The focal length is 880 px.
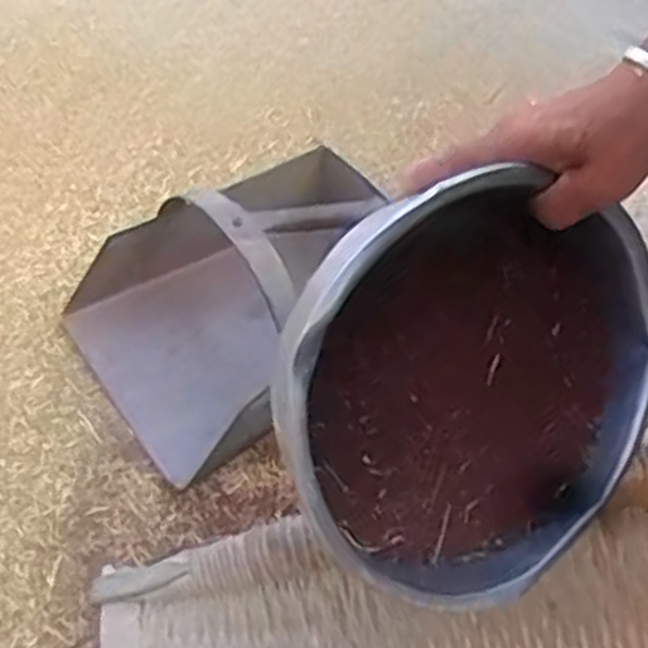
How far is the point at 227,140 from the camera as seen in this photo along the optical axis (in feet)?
4.24

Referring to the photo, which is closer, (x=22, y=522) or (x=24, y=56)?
(x=22, y=522)

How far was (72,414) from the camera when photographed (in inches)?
39.82

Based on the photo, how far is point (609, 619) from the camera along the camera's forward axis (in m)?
0.65

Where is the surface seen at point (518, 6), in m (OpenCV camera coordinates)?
(0.318, -0.522, 1.500)

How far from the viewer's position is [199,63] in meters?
1.42

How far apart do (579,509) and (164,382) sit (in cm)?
60.5

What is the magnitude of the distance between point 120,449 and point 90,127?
1.884ft

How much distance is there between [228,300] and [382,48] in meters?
0.58

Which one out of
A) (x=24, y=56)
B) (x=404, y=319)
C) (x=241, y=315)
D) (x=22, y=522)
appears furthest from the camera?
(x=24, y=56)

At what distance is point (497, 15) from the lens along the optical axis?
1.48 m

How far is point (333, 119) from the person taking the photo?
1.31 m

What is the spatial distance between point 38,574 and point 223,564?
1.088ft

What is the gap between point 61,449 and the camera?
98.7 cm

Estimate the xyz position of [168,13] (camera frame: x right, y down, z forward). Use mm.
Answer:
(-263, -519, 1487)

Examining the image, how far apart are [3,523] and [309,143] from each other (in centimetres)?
67.4

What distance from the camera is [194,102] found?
4.467 ft

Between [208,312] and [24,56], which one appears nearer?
[208,312]

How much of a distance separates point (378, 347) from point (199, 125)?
35.98 inches

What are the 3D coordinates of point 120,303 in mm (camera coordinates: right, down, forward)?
(-253, -25, 1083)

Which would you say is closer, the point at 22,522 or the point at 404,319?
the point at 404,319

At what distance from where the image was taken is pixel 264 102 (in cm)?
135.2

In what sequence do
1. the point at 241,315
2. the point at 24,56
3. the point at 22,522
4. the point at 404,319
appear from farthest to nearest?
the point at 24,56
the point at 241,315
the point at 22,522
the point at 404,319
